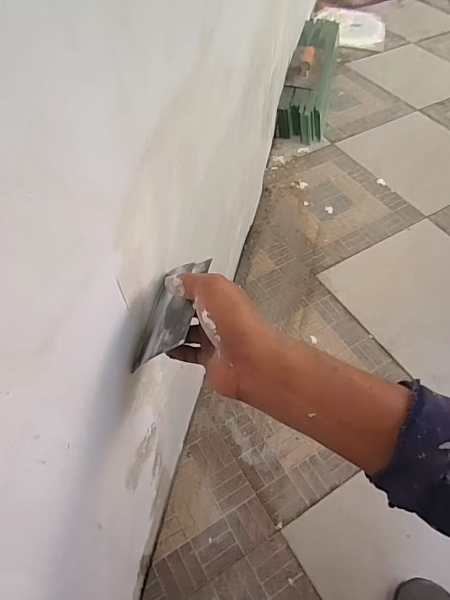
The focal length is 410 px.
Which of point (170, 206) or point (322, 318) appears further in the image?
point (322, 318)

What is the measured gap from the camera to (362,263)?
1.01m

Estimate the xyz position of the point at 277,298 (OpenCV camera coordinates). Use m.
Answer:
(0.121, -0.005, 0.940)

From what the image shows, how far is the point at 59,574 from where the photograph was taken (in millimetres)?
310

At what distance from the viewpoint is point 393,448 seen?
10.02 inches

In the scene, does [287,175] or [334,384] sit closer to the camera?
[334,384]

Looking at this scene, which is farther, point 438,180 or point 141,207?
point 438,180

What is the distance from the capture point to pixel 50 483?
0.26m

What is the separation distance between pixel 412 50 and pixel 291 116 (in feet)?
2.47

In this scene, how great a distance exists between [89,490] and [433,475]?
0.852 ft

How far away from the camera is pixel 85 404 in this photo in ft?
0.96

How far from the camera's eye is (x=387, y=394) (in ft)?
0.86

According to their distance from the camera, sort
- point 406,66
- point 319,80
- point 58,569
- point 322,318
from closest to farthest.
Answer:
point 58,569, point 322,318, point 319,80, point 406,66

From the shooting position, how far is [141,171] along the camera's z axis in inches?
11.86

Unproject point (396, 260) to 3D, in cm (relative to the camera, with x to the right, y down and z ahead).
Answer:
(43.0, -9.9, 101.8)

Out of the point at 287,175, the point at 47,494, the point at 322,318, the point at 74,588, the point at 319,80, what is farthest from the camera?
the point at 319,80

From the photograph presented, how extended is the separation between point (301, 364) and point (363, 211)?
3.115ft

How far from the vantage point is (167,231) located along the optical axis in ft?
1.28

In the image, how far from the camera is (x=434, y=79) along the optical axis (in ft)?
5.03

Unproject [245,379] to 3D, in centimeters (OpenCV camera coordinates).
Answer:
(1.5, 5.6, 28.5)

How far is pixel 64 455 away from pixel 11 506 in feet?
0.19

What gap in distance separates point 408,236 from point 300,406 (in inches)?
36.64

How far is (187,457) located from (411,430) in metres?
0.56
